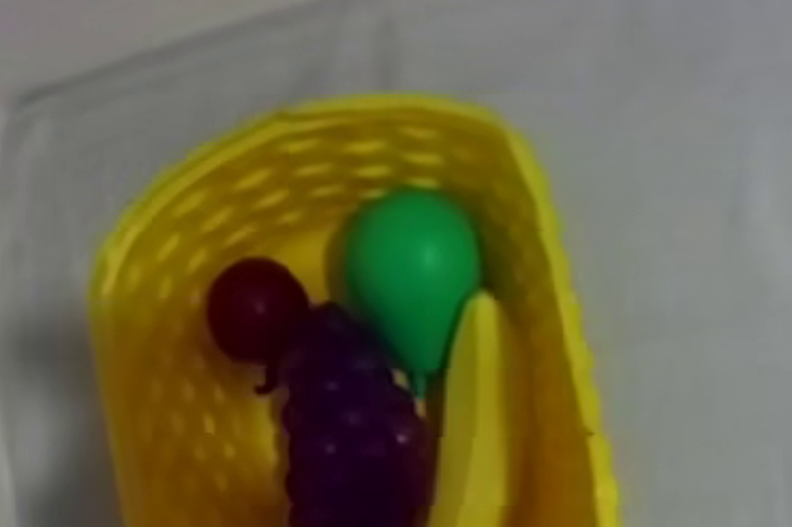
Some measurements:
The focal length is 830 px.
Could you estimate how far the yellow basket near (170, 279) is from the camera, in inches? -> 13.8
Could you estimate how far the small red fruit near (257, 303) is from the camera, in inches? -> 14.7
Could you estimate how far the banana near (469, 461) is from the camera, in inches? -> 13.0
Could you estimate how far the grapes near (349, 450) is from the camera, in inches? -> 13.2
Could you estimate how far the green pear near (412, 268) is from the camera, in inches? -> 13.7
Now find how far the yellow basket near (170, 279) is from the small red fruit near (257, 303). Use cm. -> 4.3
